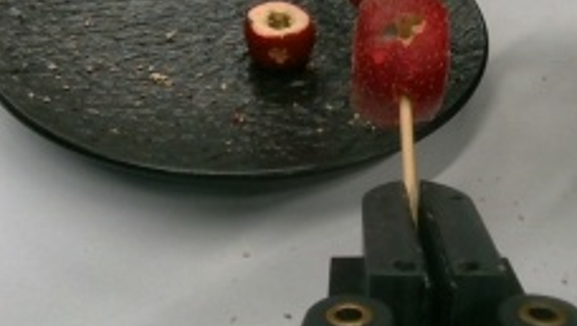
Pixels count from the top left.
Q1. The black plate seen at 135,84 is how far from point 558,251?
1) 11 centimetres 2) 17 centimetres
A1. 2) 17 centimetres

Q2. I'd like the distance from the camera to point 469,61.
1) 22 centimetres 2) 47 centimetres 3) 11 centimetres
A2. 1) 22 centimetres

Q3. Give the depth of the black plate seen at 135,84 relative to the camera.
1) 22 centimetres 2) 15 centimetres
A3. 1) 22 centimetres

